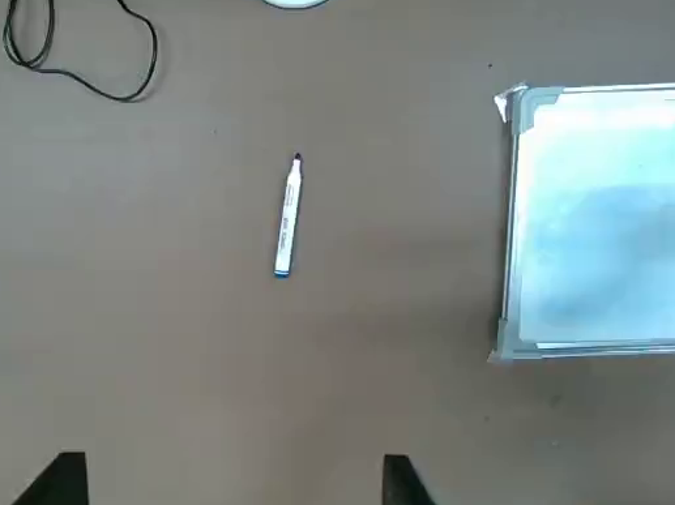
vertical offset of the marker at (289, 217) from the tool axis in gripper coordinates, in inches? Move the gripper 3.5 inches up.
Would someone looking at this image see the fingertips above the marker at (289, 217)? No.
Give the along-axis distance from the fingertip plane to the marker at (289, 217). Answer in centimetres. 42.3 centimetres forward.
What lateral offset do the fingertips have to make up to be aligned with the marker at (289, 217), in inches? Should be 1.1 inches to the right.
